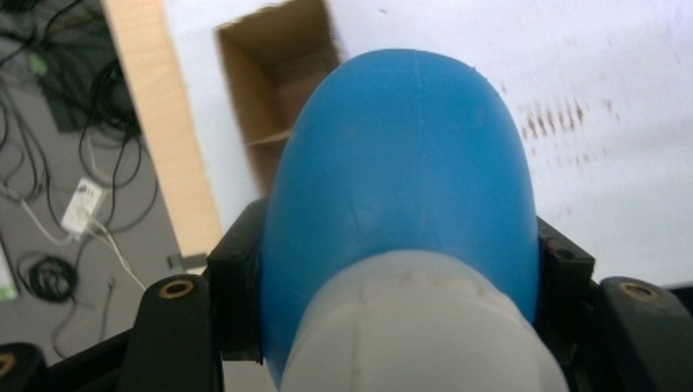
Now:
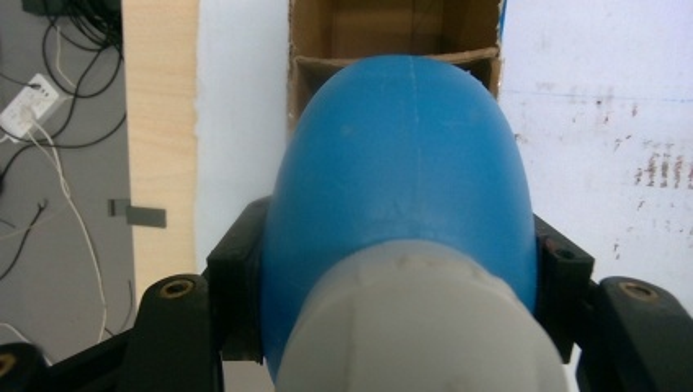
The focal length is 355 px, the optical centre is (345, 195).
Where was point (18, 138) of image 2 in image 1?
[80, 234]
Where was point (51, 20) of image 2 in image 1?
[81, 133]
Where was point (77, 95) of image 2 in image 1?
[115, 186]
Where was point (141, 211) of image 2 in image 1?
[190, 259]
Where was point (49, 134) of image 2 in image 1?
[102, 224]
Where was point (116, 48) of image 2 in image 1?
[135, 139]
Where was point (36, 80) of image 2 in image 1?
[82, 184]
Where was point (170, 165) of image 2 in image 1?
[201, 221]
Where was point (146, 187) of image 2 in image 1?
[189, 240]
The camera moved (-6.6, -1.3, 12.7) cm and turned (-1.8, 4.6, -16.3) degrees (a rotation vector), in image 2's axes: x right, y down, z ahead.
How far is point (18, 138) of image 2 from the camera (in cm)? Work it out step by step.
In image 1: (80, 234)
Lens distortion: small
With the camera's turn undone = (80, 234) rotated by (1.8, -4.6, 16.3) degrees = (34, 140)
Parallax in x = 34 - 18 = 16 px
Pixels from centre = 34 - 345 = -311 px
Depth = (focal length · move right - pixels from centre · move ahead) / parallax = (355 · (-6.6) - (-311) · 12.7) / 16 = (-2343 - (-3949.7)) / 16 = 1606.7 / 16 = 100.4 cm
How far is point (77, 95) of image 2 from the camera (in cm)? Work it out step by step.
In image 1: (115, 186)
Lens distortion: small
With the camera's turn undone = (115, 186) rotated by (1.8, -4.6, 16.3) degrees = (86, 102)
Parallax in x = 86 - 77 = 9 px, too small to triangulate
Depth by eye ≈ 97.2 cm
